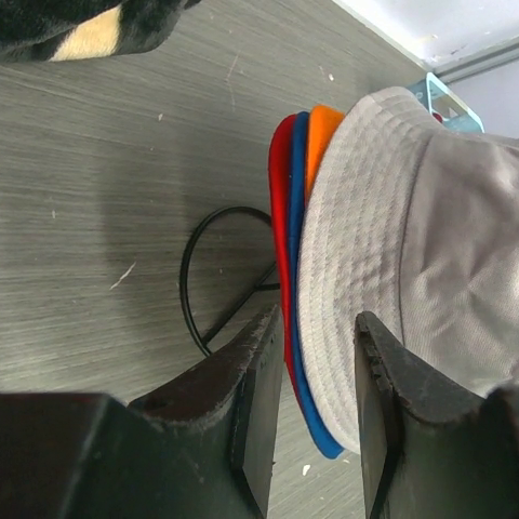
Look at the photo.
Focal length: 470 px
How far to the left or right of where the gripper is pointing is the grey hat? Answer in millimetres. Format: JSON Use signs: + is left. -> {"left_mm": -68}
Along the gripper's forward direction, how far do the fingertips have left to the grey hat? Answer in millimetres. Format: JSON -> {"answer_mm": 64}
